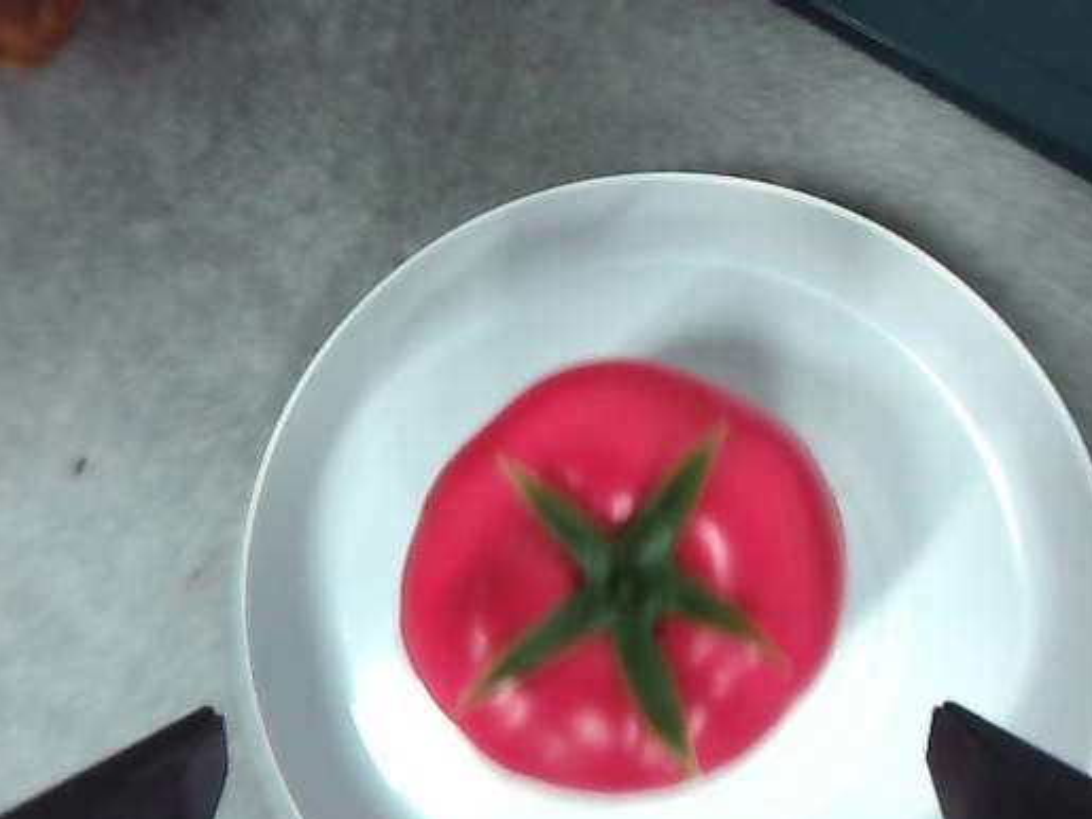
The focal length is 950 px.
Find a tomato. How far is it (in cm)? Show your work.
Pixel: (624, 593)
Opposite edges: (468, 736), (778, 425)
Span in the image = sqrt((778 - 468)**2 + (736 - 425)**2) = 439 px
Physical span ~ 7.8 cm
Depth = focal length * physical span / span in the image = 950 * 7.8 / 439 = 16.9 cm
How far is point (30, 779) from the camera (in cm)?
25.5
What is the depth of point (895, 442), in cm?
20.7
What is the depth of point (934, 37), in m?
0.200
